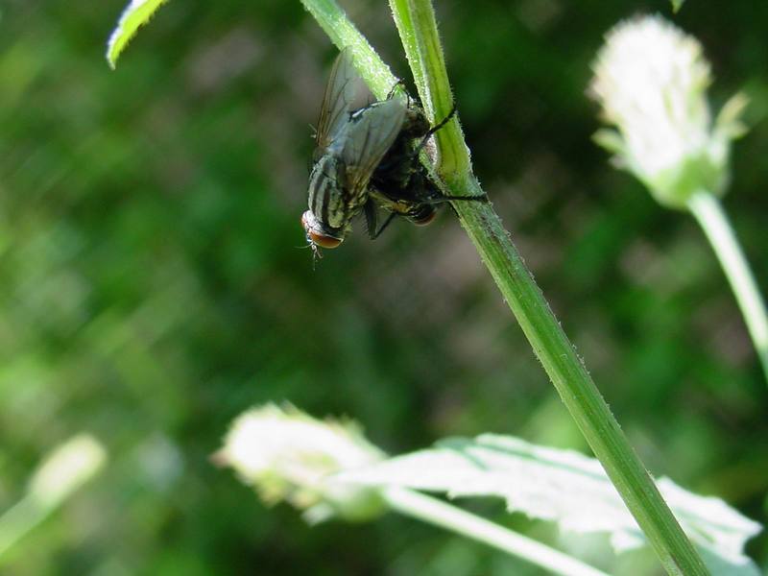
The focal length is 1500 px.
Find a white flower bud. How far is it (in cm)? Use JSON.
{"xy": [662, 110], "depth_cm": 8.8}
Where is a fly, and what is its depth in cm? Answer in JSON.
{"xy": [369, 163], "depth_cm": 7.2}
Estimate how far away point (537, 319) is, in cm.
5.6
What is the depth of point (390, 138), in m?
0.071
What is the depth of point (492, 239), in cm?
5.7
